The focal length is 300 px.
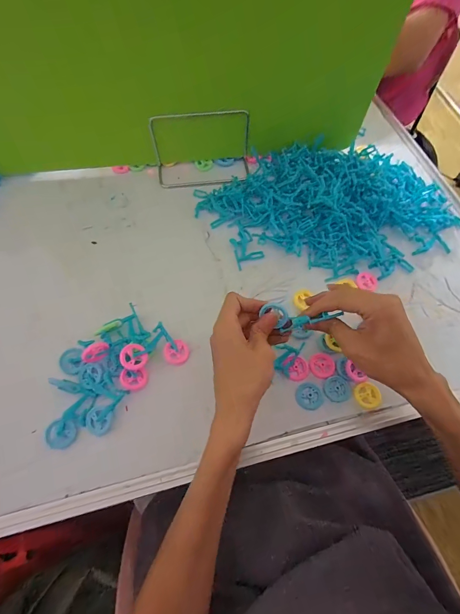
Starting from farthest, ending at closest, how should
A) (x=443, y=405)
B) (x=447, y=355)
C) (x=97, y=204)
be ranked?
(x=97, y=204), (x=447, y=355), (x=443, y=405)

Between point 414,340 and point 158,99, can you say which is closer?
point 414,340

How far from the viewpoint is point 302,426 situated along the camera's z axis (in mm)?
335

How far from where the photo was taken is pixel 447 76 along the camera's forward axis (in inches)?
64.79

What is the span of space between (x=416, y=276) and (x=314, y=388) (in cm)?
22.8

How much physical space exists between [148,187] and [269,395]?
373mm

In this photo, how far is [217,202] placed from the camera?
0.470m

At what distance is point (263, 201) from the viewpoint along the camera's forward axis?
1.484 ft

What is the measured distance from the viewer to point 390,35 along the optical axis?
15.55 inches

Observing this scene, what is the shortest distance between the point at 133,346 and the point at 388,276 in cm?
35.3

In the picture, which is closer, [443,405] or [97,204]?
[443,405]

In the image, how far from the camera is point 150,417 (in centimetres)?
33.7

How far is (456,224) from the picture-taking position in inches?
18.47

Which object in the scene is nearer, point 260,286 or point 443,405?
point 443,405

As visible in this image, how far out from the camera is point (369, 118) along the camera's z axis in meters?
0.699

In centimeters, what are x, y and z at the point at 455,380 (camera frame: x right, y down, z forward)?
(27.7, 9.1, 37.2)

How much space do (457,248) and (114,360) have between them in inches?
20.11

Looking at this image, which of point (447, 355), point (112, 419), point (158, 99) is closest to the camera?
point (112, 419)

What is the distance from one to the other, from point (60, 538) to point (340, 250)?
1.968 feet

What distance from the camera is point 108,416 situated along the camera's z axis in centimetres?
32.6

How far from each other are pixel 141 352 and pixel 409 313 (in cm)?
35.3

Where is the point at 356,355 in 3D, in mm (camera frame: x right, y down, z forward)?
(120, 46, 287)

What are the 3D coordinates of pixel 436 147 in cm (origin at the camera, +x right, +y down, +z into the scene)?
(93.5, -72.1, 137.1)
